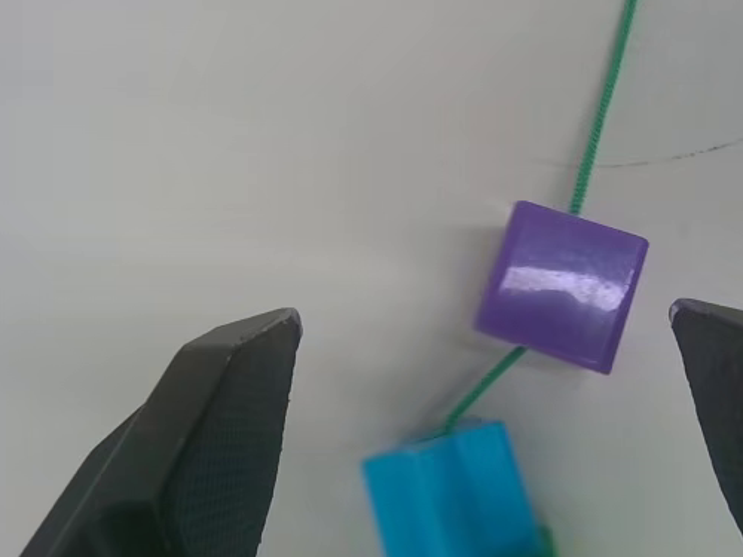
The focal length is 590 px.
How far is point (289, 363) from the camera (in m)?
0.098
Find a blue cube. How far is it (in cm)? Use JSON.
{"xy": [449, 502], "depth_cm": 12.7}
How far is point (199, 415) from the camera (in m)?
0.064
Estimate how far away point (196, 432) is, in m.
0.063
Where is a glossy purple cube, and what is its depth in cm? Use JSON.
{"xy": [563, 282], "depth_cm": 12.0}
